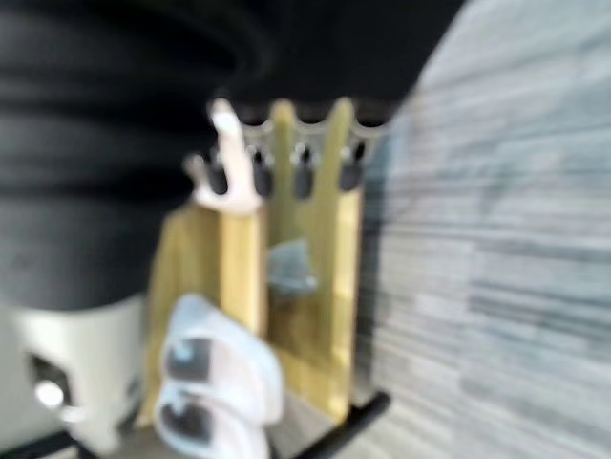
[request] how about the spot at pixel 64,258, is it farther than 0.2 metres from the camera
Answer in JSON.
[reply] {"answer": false}
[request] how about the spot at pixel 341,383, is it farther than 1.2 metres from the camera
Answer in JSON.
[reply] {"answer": false}
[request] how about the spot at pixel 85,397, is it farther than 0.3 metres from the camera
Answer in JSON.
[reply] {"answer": false}
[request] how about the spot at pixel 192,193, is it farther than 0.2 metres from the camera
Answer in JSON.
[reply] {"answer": false}
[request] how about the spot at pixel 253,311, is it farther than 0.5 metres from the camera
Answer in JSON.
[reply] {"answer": false}
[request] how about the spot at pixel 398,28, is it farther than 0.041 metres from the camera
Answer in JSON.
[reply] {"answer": true}
